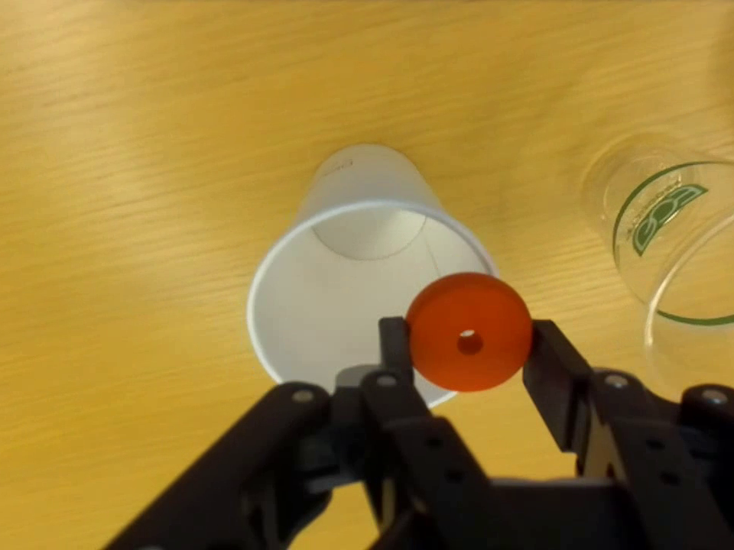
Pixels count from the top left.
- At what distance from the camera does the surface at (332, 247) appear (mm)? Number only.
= 289
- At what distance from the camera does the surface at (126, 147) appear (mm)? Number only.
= 270
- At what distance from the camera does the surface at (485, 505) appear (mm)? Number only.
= 80
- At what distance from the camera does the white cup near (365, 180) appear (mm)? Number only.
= 192
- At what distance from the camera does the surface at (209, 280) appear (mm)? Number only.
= 309
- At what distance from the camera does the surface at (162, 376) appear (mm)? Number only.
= 344
